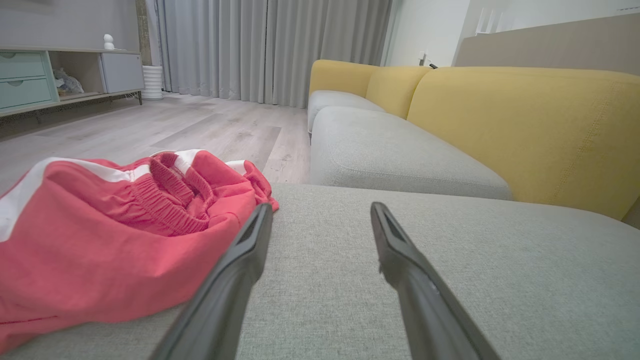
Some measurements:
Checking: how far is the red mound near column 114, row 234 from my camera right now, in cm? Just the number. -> 14.7
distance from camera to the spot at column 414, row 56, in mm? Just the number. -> 2279
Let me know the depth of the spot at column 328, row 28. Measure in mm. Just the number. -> 3199
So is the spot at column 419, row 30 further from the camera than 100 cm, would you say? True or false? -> true
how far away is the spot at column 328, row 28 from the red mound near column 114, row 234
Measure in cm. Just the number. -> 376.3
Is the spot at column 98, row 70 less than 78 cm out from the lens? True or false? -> false
